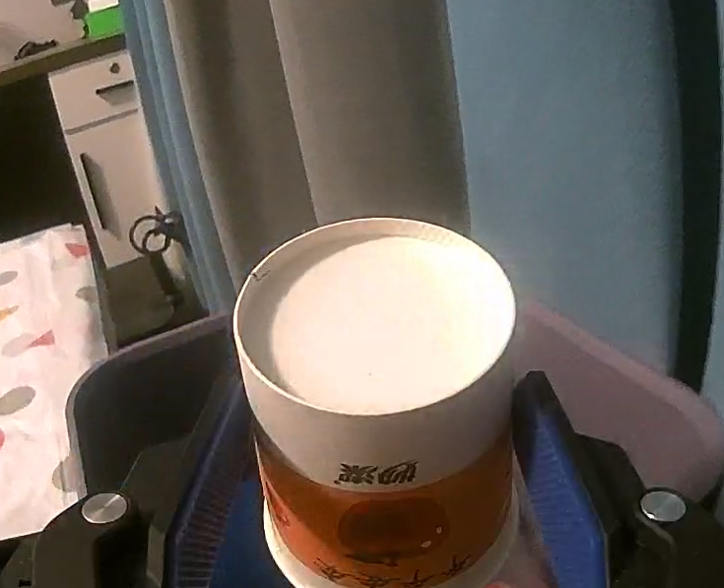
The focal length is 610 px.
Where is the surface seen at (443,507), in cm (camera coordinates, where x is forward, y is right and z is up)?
(11.3, 1.5, -4.2)

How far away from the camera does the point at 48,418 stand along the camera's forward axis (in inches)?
12.97

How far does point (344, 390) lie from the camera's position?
0.326 ft

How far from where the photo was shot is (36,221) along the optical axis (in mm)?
1466

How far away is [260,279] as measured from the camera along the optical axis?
122 mm

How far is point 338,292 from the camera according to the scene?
11.8 cm

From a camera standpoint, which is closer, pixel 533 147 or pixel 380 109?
pixel 533 147

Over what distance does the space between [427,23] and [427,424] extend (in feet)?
0.874

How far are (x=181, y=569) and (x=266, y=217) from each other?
0.407 metres

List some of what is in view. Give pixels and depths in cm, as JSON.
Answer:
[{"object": "paper cup", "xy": [380, 418], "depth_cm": 9.5}, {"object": "bin", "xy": [622, 378], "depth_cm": 23.8}]

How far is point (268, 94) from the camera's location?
415 millimetres

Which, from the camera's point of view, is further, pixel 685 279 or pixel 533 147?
pixel 533 147

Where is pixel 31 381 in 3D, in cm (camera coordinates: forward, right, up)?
(36.5, -22.2, -6.2)

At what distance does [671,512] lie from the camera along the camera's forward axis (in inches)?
2.90

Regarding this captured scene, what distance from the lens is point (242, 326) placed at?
4.44 inches

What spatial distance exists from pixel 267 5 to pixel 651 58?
28.7 cm

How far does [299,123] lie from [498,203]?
0.144 metres

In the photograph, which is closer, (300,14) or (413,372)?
(413,372)
